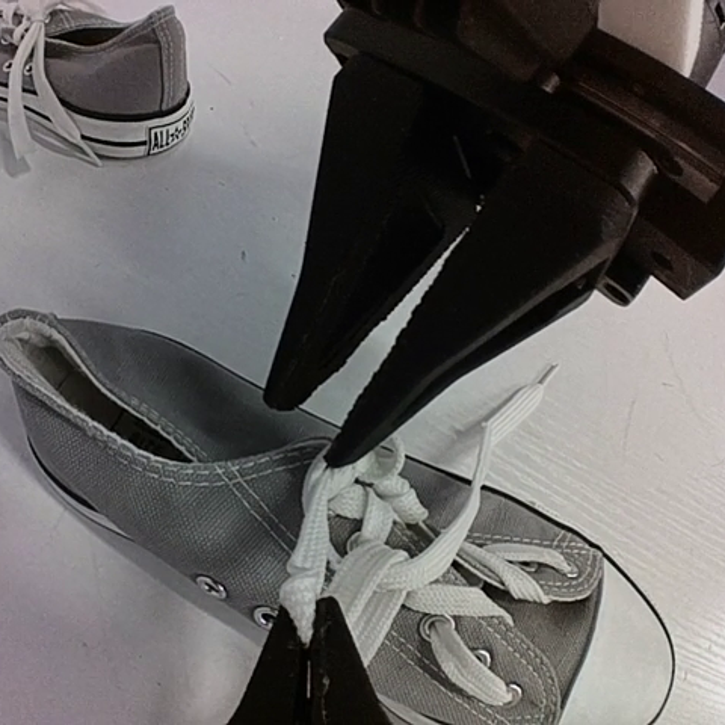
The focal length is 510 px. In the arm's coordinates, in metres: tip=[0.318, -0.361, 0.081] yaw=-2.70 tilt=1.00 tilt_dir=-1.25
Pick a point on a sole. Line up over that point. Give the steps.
Sole: pixel (148, 136)
Spot straight below the gripper: (274, 621)
Error right in the image ~ -0.077 m
Error up in the image ~ 0.210 m
Image right, in the arm's axes = (cos(yaw), sin(yaw)) = (cos(-2.70), sin(-2.70)) = (-0.904, -0.427)
Image up, in the arm's axes = (-sin(yaw), cos(yaw)) = (0.427, -0.904)
Move = error right * image right + error up * image up = -0.077 * (-0.904, -0.427) + 0.210 * (0.427, -0.904) = (0.159, -0.157) m
Target = tip + move = (0.318, -0.361) + (0.159, -0.157) = (0.477, -0.518) m
Length of the move = sqrt(0.159**2 + (-0.157)**2) = 0.223 m
Lined up before the move (within 0.02 m)? 0.223 >= 0.02, so no
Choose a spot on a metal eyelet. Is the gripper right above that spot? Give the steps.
Metal eyelet: pixel (209, 585)
Spot straight below the gripper: (274, 621)
Error right in the image ~ -0.022 m
Error up in the image ~ 0.008 m
Image right, in the arm's axes = (cos(yaw), sin(yaw)) = (cos(-2.70), sin(-2.70)) = (-0.904, -0.427)
Image up, in the arm's axes = (-sin(yaw), cos(yaw)) = (0.427, -0.904)
Move = error right * image right + error up * image up = -0.022 * (-0.904, -0.427) + 0.008 * (0.427, -0.904) = (0.023, 0.002) m
Target = tip + move = (0.318, -0.361) + (0.023, 0.002) = (0.341, -0.359) m
Length of the move = sqrt(0.023**2 + 0.002**2) = 0.023 m
Lined up (within 0.02 m)? 0.023 >= 0.02, so no
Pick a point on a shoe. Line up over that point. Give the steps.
Shoe: pixel (91, 76)
Spot straight below the gripper: (274, 621)
Error right in the image ~ -0.107 m
Error up in the image ~ 0.218 m
Image right, in the arm's axes = (cos(yaw), sin(yaw)) = (cos(-2.70), sin(-2.70)) = (-0.904, -0.427)
Image up, in the arm's axes = (-sin(yaw), cos(yaw)) = (0.427, -0.904)
Move = error right * image right + error up * image up = -0.107 * (-0.904, -0.427) + 0.218 * (0.427, -0.904) = (0.190, -0.151) m
Target = tip + move = (0.318, -0.361) + (0.190, -0.151) = (0.508, -0.512) m
Length of the move = sqrt(0.190**2 + (-0.151)**2) = 0.243 m
Lined up before the move (within 0.02 m)? 0.243 >= 0.02, so no
